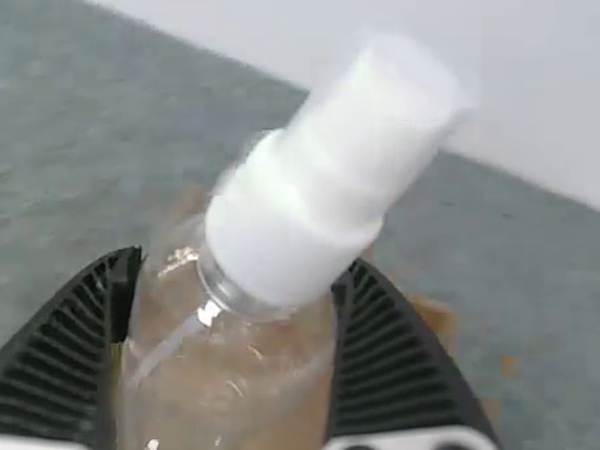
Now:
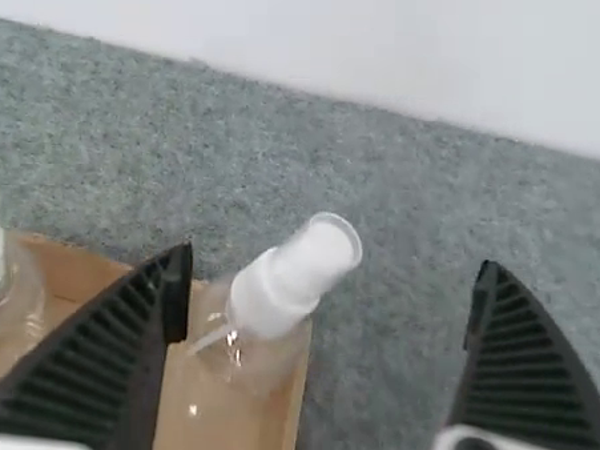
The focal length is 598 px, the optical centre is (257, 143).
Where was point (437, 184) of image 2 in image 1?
[550, 240]
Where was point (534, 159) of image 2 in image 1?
out of view
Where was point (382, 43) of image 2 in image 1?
[514, 108]
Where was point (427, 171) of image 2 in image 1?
[542, 227]
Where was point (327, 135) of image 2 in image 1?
[453, 179]
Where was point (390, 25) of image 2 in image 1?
[525, 93]
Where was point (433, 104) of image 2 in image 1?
[551, 171]
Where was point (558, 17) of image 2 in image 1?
out of view
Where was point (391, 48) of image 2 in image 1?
[522, 114]
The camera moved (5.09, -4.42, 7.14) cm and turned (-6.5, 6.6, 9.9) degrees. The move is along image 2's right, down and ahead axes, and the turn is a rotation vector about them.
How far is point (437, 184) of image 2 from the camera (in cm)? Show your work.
Same point in image 1: (550, 240)
Lens distortion: small
Corrected for the turn = (550, 240) rotated by (6.5, -6.6, -9.9) degrees = (473, 126)
Shift in y = 126 - 184 = -58 px
Pixels from centre = 126 - 143 = -17 px
Depth = (focal length * move down - pixels from centre * move ahead) / shift = (598 * (-4.42) - (-17) * 7.14) / (-58) = (-2643.16 - (-121.38)) / (-58) = -2521.78 / (-58) = 43.5 cm
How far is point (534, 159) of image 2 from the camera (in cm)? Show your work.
Same point in image 1: out of view, so can't triangulate
Estimated depth ~ 46.3 cm
